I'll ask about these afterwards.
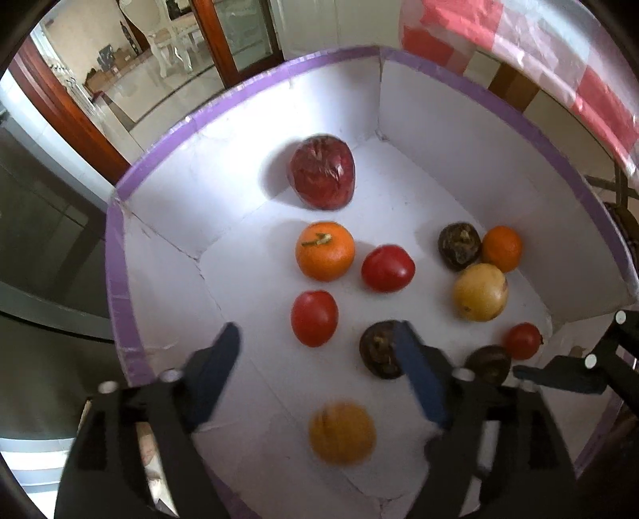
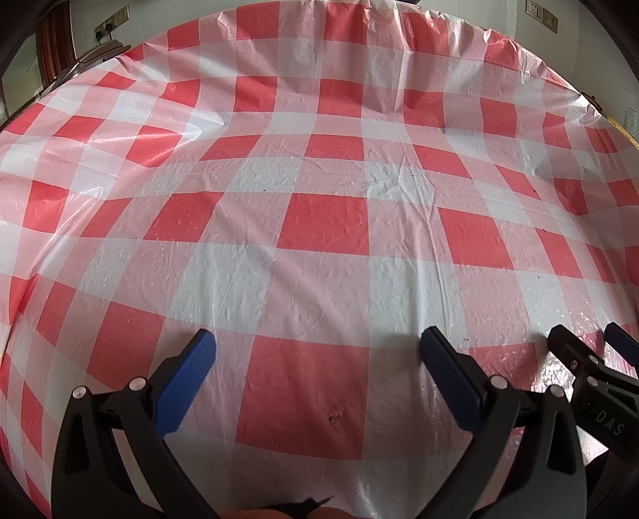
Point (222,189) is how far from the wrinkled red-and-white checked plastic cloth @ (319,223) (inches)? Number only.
3.6
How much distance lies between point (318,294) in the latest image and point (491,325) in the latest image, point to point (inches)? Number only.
4.2
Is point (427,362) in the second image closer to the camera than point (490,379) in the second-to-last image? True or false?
true
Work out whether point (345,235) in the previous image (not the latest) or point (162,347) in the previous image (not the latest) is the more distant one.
point (345,235) in the previous image (not the latest)
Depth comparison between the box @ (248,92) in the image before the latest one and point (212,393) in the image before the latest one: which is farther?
box @ (248,92) in the image before the latest one
